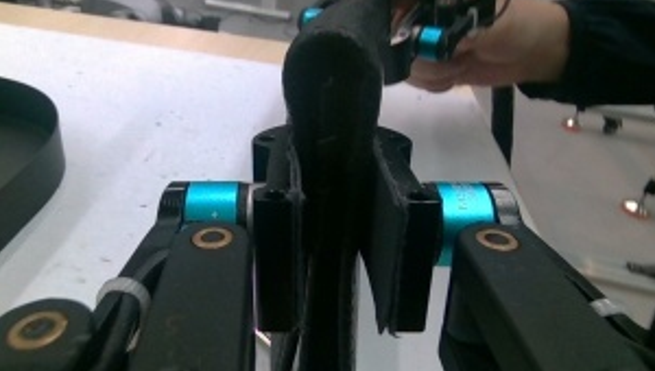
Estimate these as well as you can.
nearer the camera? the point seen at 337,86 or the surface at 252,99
point seen at 337,86
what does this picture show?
a black gripper with blue fittings holding a dark rounded object over a white table, with someone's hand in the background.
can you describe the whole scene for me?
a black gripper with bright blue metal parts has its two jaws around a dark, rounded object above a white tabletop. a black tray-like thing with a curved edge sits at the left. at the top right, a person's hand in a dark sleeve is by another piece with blue parts, with a grey floor behind.
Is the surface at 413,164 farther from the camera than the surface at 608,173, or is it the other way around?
surface at 608,173
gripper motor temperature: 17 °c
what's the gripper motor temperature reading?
17 °c
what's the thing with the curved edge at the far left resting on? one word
table
